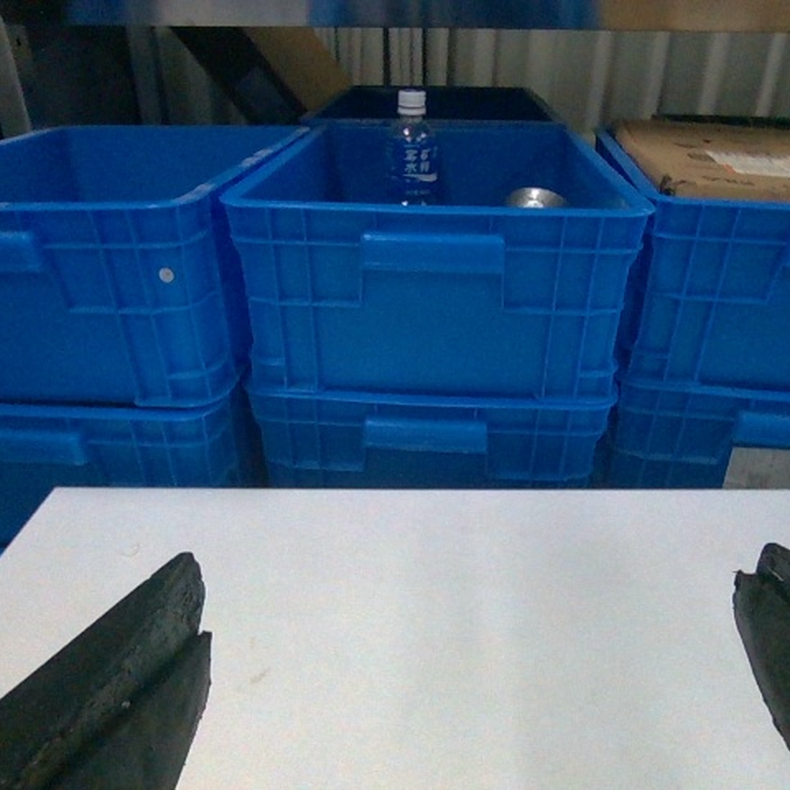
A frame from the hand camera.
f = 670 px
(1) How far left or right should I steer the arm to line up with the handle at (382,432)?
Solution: 37 millimetres left
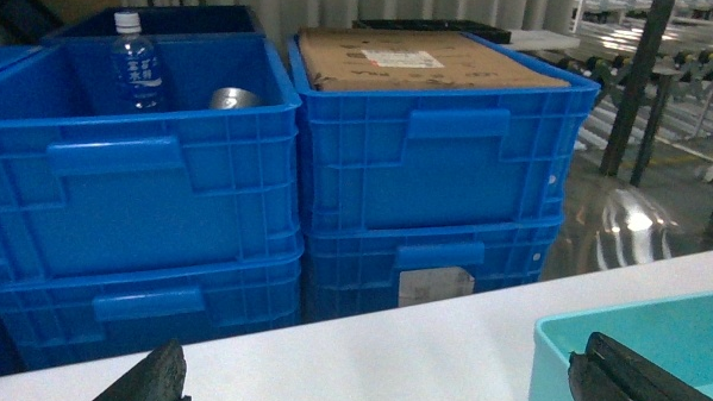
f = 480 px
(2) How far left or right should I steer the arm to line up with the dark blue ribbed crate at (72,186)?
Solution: 240 millimetres left
